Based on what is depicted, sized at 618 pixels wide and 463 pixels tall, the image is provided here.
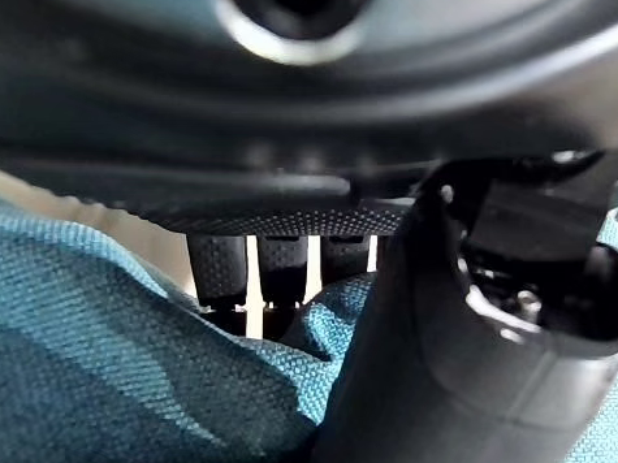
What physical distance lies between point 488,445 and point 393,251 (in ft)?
0.126

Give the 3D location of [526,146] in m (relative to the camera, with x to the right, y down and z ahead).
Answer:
(0.034, -0.013, 0.061)

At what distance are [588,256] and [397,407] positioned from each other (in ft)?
0.140

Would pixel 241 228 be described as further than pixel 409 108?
Yes

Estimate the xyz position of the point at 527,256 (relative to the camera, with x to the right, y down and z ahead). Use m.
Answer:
(0.038, 0.004, 0.066)

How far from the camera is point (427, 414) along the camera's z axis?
6.6 centimetres

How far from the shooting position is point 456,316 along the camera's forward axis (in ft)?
0.201

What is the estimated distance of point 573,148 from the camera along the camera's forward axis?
6.1 centimetres

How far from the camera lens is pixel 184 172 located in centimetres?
6.7

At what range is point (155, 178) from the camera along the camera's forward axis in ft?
0.222

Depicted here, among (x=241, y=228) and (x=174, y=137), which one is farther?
(x=241, y=228)

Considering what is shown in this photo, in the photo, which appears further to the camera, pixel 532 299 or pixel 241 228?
pixel 241 228

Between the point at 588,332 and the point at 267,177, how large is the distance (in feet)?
0.192

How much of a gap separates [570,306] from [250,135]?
58 mm

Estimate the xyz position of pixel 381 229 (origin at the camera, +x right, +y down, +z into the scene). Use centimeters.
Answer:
(1.7, 0.0, 9.2)

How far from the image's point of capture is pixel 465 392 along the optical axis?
0.204 ft

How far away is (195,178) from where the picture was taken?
0.068 meters

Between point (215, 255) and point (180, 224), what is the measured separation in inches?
1.14

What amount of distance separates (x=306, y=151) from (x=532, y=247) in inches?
1.63

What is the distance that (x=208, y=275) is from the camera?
121 millimetres

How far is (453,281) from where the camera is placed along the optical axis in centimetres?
6.2
